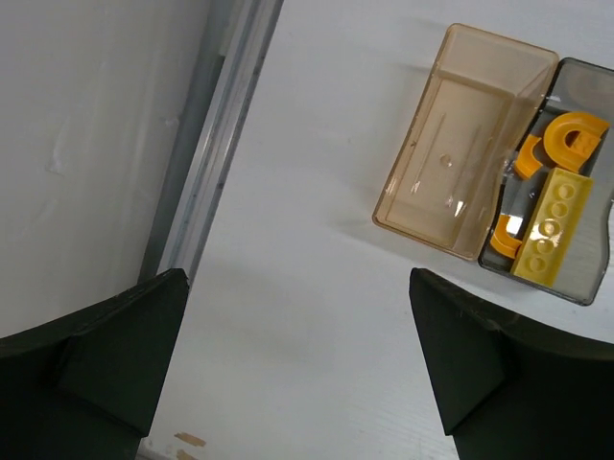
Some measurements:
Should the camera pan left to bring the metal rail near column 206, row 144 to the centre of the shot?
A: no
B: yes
B
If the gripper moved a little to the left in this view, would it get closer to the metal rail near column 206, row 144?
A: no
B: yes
B
